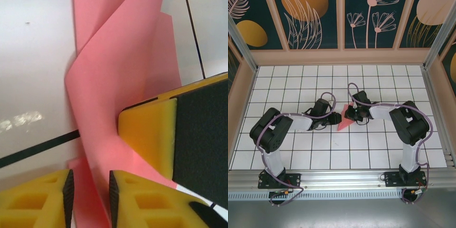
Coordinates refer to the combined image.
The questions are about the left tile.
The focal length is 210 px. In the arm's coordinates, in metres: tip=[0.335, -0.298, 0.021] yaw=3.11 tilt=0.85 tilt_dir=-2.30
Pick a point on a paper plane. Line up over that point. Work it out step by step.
Paper plane: at (121, 71)
Where the gripper would land: (77, 175)
Error right in the picture: about 0.029 m
Error up in the picture: about 0.058 m
Picture right, in the arm's axes = (cos(yaw), sin(yaw)) = (cos(3.11), sin(3.11)) = (-1.000, 0.032)
Picture up, in the arm's axes = (-sin(yaw), cos(yaw)) = (-0.032, -1.000)
Move = error right * picture right + error up * picture up = 0.029 * (-1.000, 0.032) + 0.058 * (-0.032, -1.000) = (-0.031, -0.057) m
Goal = tip + move = (0.335, -0.298) + (-0.031, -0.057) = (0.304, -0.355) m
Length of the move = sqrt((-0.031)^2 + (-0.057)^2) = 0.065 m
Already lined up (within 0.02 m)? 0.065 >= 0.02, so no
